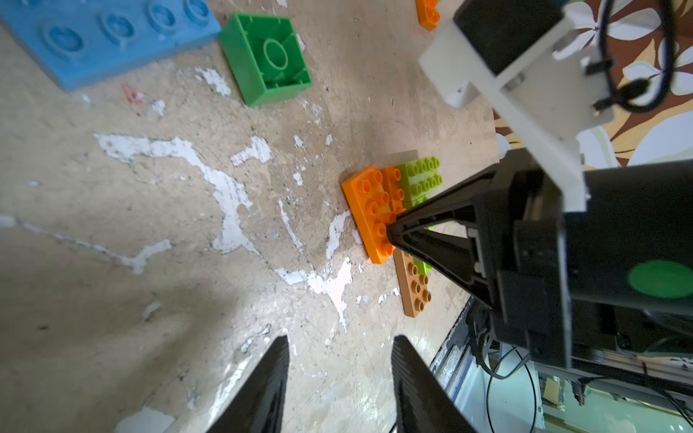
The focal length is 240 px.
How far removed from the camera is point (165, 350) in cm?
9.6

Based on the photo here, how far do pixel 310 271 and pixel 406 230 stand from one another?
0.232ft

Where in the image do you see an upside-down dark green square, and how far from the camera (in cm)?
[268, 60], 11.5 cm

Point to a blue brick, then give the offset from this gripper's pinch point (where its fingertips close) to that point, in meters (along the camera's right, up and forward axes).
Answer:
(101, 37), offset (-0.082, 0.106, -0.014)

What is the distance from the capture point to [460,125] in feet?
1.217

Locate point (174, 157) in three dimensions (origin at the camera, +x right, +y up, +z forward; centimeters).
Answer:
(-7.1, 2.2, 10.3)

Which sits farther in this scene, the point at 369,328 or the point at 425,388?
the point at 369,328

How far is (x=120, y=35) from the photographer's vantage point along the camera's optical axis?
0.085 meters

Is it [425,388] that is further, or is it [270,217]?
[270,217]

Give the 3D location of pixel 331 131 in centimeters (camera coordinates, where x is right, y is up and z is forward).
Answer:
(-0.8, 5.4, 17.1)

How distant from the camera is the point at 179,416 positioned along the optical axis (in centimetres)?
9.8

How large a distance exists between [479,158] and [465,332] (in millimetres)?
278

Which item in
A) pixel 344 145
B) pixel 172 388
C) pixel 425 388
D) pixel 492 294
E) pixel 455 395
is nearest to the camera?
pixel 425 388

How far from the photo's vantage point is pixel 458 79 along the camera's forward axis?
4.12 inches

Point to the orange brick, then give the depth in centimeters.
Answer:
(369,210), 17.3 centimeters

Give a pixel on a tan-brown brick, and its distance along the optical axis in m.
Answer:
(416,296), 0.221 m

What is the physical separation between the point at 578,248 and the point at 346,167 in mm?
132

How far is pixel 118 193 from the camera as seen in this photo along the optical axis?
9.0 cm

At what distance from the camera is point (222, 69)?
0.120 metres

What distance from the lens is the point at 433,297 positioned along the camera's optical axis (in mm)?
269

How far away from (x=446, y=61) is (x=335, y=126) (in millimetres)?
86
